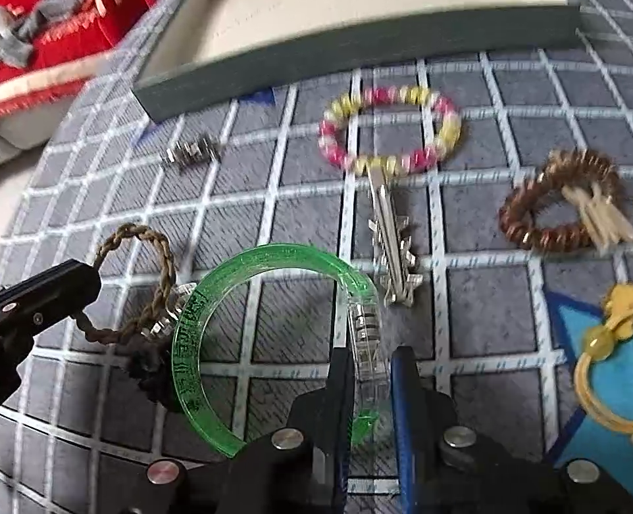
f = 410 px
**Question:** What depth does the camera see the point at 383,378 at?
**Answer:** I'd estimate 12.1 centimetres.

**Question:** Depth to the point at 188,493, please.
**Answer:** It's about 6.4 centimetres away.

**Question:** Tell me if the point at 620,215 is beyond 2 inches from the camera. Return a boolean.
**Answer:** true

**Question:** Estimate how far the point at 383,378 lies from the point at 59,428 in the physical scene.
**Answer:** Straight line: 17.6 centimetres.

